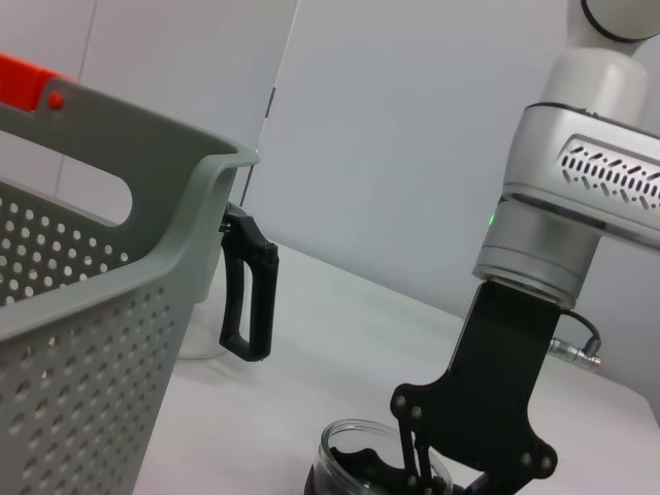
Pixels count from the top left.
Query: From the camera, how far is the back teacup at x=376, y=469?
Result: Close to 14.4 in.
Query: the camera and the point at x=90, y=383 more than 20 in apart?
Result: No.
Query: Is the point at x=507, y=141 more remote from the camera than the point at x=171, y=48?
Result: Yes.
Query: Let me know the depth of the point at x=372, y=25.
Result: 32.8 in from the camera.
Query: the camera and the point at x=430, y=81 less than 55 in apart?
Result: Yes.
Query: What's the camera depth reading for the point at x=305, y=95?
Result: 34.4 in, roughly.
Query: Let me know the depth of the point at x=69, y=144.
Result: 12.7 in, roughly.
